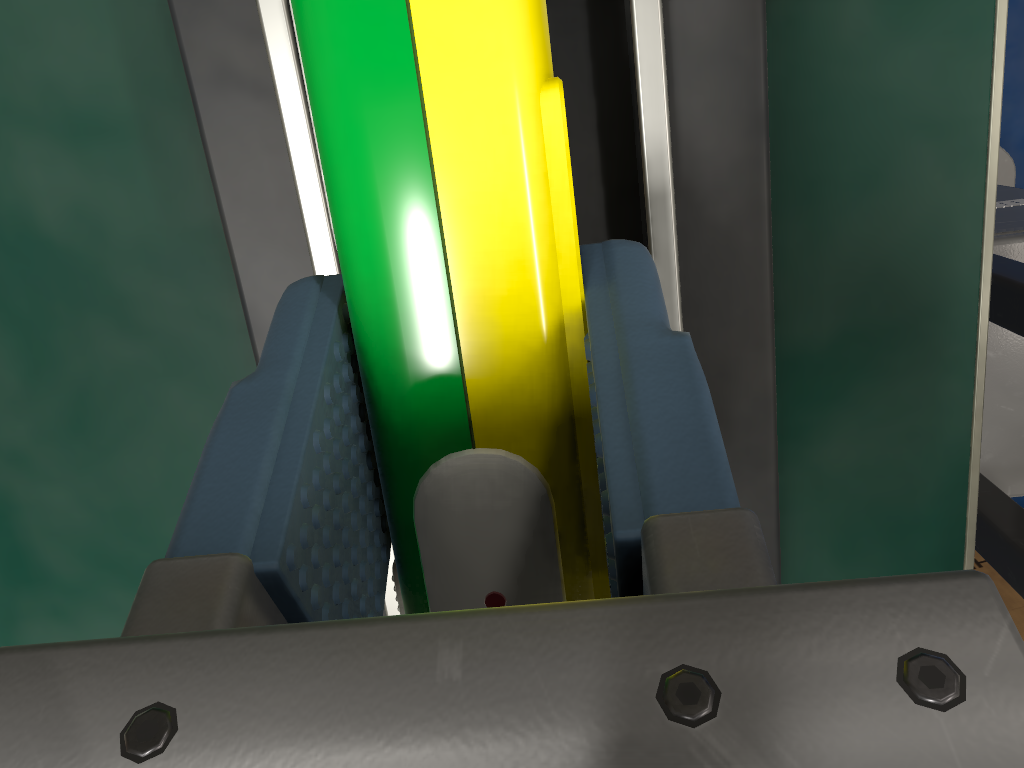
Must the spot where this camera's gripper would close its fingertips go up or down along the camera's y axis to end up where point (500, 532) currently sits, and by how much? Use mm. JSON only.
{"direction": "down", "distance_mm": 27}

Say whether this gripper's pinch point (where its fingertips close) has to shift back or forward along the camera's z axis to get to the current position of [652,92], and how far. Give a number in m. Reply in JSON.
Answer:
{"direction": "forward", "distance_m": 0.020}

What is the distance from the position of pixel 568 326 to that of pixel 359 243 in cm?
3.0

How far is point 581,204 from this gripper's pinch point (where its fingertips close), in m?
0.054

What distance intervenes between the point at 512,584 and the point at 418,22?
7.6cm

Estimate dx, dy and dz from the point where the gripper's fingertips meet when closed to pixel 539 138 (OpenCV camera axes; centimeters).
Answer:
(0.9, -2.6, -3.1)

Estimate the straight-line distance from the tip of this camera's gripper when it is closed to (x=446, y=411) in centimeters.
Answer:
2.4

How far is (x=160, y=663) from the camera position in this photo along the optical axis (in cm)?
6.8

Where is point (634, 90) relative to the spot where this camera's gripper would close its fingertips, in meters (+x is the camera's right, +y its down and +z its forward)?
(0.029, -0.052, 0.023)

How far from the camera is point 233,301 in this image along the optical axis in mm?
188

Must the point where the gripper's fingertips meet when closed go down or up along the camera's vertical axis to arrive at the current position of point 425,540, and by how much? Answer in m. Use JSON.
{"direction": "down", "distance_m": 0.028}

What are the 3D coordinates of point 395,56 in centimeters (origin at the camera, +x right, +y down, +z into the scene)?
(-1.4, -4.0, 9.7)

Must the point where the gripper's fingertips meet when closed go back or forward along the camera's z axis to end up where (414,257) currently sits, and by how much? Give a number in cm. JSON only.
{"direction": "back", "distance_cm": 2.7}

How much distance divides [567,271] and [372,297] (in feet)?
0.087

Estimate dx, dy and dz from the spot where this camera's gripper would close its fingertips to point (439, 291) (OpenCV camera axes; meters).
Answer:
(-0.005, -0.007, -0.026)

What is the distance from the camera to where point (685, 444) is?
8.5 centimetres

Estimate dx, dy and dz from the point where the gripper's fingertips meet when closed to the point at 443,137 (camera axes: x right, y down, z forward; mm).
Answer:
(-4, -25, -32)

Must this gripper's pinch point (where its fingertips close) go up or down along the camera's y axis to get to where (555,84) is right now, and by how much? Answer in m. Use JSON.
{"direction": "up", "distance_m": 0.032}

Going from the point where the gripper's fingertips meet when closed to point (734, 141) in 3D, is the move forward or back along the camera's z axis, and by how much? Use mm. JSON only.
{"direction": "forward", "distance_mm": 33}

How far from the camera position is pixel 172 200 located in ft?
0.594
